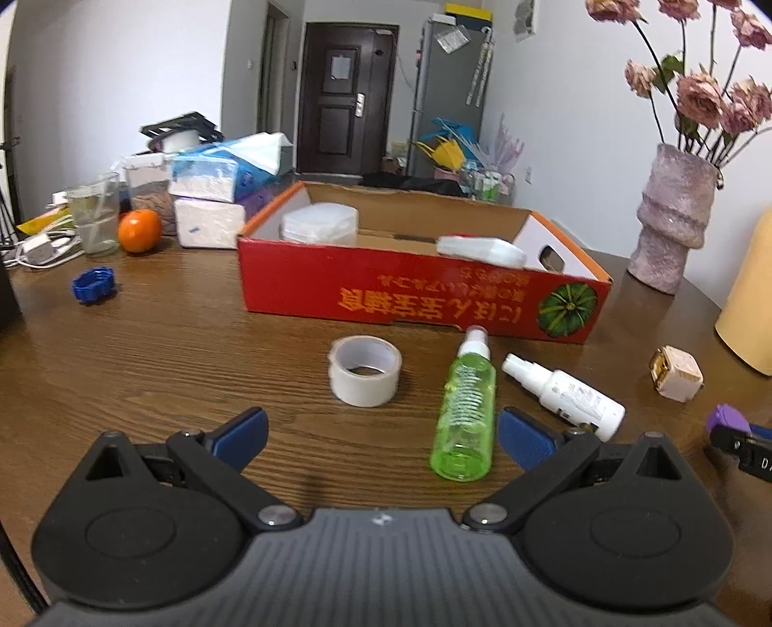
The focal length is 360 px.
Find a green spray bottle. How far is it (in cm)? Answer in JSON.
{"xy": [462, 454], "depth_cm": 17.4}
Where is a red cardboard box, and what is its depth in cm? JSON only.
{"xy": [387, 279], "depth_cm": 28.4}
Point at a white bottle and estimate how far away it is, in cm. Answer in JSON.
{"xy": [564, 395], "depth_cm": 22.2}
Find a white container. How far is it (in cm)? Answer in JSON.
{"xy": [323, 223], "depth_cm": 28.4}
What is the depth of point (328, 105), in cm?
397.6
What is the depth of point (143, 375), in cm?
22.4
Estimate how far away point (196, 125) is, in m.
0.400
